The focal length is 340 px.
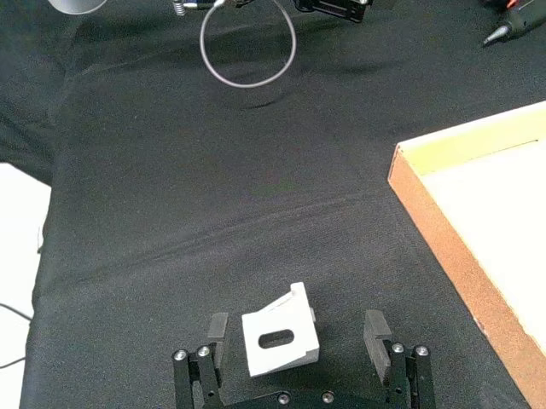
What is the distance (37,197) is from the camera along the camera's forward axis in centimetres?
125.6

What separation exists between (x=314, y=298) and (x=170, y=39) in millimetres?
355

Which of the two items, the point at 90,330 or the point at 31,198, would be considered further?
the point at 31,198

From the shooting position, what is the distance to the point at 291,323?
197 millimetres

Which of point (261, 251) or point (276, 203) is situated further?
point (276, 203)

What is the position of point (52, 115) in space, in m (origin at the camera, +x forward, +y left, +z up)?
(0.366, 0.242, 0.099)

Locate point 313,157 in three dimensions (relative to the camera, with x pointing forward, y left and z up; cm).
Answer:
(28.3, -3.5, 4.0)

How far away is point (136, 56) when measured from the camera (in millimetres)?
390

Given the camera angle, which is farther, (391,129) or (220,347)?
(391,129)

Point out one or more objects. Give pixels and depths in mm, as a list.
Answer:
- tan cardboard box (461, 149): 252 mm

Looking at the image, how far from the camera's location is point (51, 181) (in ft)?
0.980

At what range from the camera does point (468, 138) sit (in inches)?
9.59

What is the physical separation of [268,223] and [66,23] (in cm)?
79.8

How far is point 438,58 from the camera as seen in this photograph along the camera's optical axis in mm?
346

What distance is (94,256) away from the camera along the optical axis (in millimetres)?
249

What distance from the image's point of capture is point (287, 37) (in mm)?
385

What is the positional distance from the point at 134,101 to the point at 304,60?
18.4 centimetres

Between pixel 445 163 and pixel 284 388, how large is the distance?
200 mm
